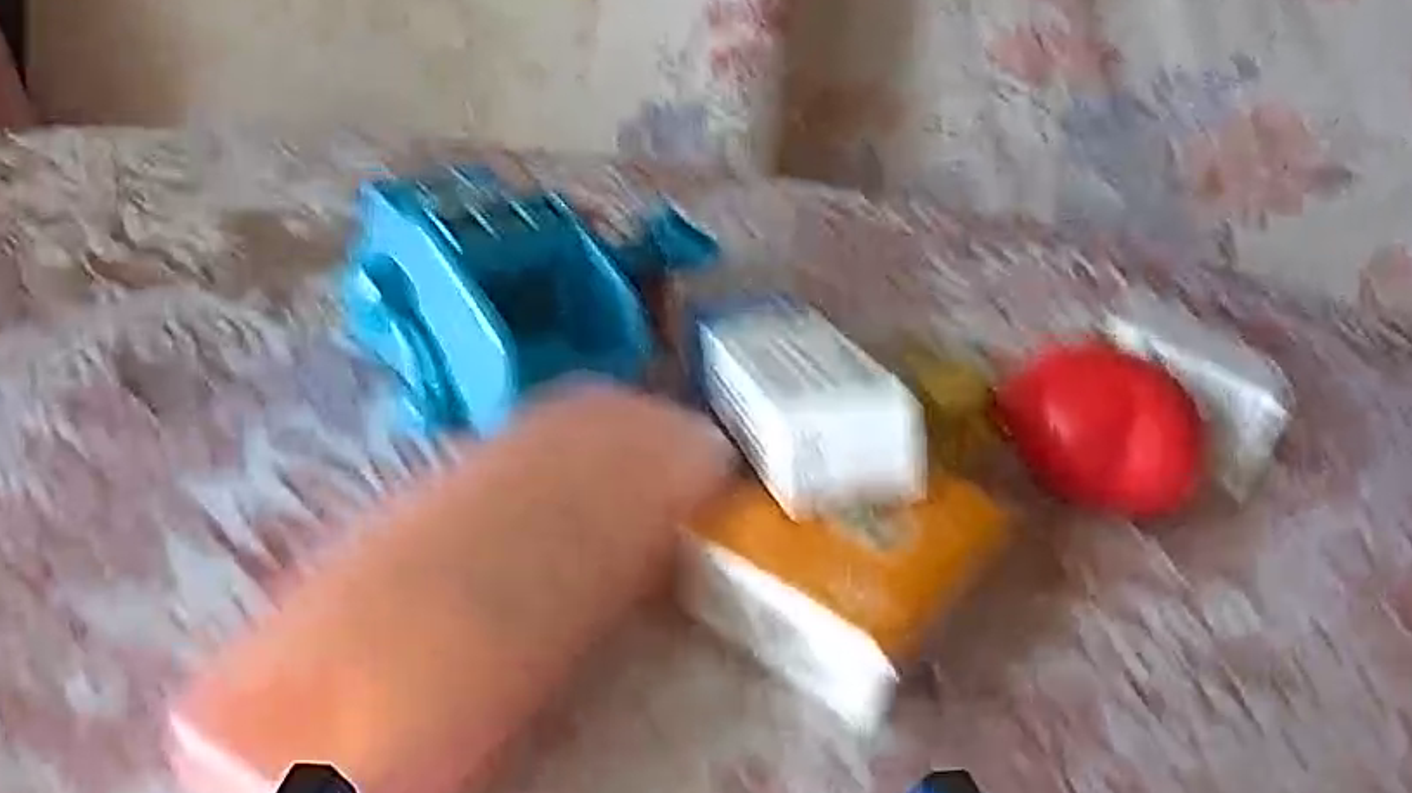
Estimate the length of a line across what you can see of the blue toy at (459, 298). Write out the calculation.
Real size ≈ 9.0 cm
Edge pixels: (346, 274), (656, 341)
Size in the image = √((656 − 346)² + (341 − 274)²) = 317 px
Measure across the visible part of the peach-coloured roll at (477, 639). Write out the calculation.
Real size ≈ 4.8 cm
Edge pixels: (359, 528), (543, 701)
Size in the image = √((543 − 359)² + (701 − 528)²) = 253 px
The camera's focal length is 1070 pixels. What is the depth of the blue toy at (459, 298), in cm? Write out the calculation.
Distance from the camera = focal length × real size / size in the image = 1070 × 9.0 / 317 = 30.4 cm
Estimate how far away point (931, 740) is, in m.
0.230
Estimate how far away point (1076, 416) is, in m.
0.289
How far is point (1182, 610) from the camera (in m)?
0.282
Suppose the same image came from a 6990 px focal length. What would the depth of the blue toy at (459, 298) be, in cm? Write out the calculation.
Distance from the camera = focal length × real size / size in the image = 6990 × 9.0 / 317 = 198.5 cm
